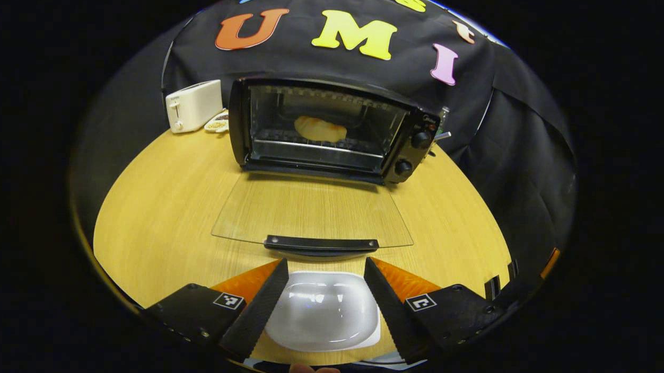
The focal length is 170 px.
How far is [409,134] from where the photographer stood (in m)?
0.233

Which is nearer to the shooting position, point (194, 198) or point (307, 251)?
point (307, 251)

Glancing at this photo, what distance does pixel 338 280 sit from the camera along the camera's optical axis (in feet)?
0.568

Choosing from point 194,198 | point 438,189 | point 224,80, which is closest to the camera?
point 194,198

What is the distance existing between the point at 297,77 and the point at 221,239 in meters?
0.272

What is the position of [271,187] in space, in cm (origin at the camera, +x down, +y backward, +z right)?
(0.2, -26.9, -10.1)

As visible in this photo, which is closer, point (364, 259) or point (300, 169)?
point (364, 259)

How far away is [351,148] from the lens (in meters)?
0.294

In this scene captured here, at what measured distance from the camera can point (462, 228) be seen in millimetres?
271

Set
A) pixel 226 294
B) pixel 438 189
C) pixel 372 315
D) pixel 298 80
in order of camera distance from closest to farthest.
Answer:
pixel 226 294, pixel 372 315, pixel 298 80, pixel 438 189

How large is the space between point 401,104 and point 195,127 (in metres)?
0.510

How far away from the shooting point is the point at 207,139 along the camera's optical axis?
0.339m

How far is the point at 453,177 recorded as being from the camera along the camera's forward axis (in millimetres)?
417

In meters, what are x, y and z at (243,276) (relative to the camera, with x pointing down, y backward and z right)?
(0.076, -0.097, -0.067)

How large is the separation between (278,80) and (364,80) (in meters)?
0.571

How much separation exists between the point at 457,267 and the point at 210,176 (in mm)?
484

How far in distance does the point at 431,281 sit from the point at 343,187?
23.2 centimetres

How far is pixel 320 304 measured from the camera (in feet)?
0.477

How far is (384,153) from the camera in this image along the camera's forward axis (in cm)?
28.7

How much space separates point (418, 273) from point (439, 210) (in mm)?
168

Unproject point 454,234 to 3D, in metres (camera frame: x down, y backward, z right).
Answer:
(0.104, -0.255, 0.241)

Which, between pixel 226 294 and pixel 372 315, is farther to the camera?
pixel 372 315

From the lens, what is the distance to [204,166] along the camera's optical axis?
27.2 centimetres
